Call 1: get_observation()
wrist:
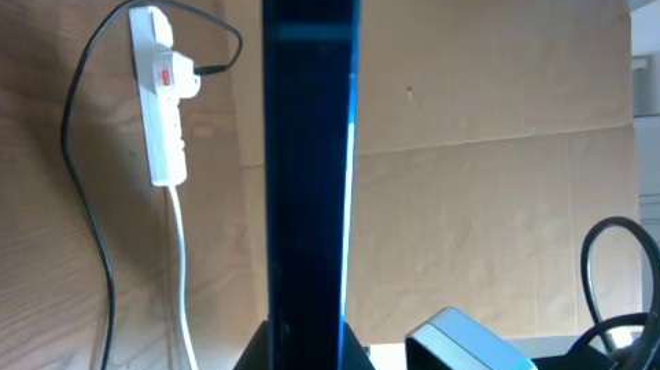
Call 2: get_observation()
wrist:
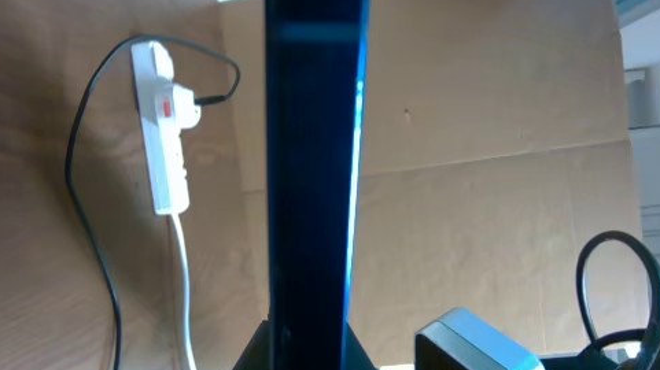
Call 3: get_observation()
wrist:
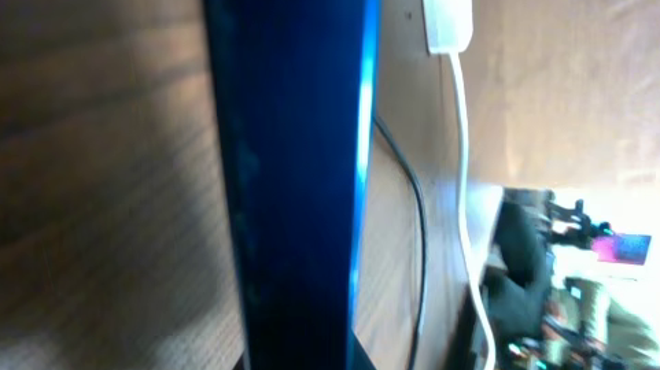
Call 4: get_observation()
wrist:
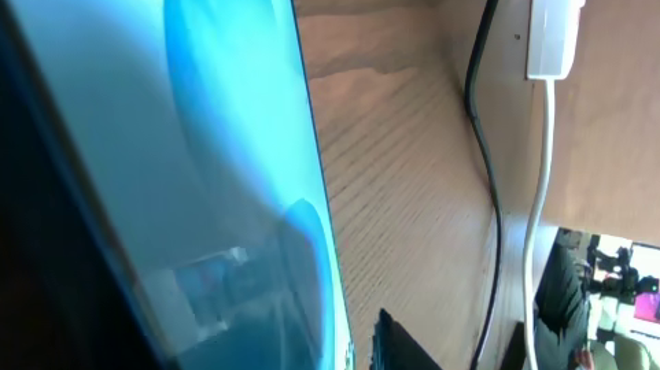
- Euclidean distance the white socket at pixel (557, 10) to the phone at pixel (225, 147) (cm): 30.9
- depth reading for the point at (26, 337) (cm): 5.9
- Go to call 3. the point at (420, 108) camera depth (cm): 35.0
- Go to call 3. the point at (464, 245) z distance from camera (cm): 48.7
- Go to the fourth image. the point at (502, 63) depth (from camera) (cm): 28.2
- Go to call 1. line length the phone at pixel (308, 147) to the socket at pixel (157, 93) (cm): 49.5
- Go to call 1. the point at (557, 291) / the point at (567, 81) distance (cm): 41.2
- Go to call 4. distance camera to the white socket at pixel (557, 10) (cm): 30.5
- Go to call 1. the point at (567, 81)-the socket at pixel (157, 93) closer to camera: socket at pixel (157, 93)
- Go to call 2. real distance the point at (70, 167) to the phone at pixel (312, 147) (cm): 38.9
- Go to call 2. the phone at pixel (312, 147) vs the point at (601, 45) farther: point at (601, 45)
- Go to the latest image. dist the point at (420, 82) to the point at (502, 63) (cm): 13.1
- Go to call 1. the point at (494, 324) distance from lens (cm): 93.5
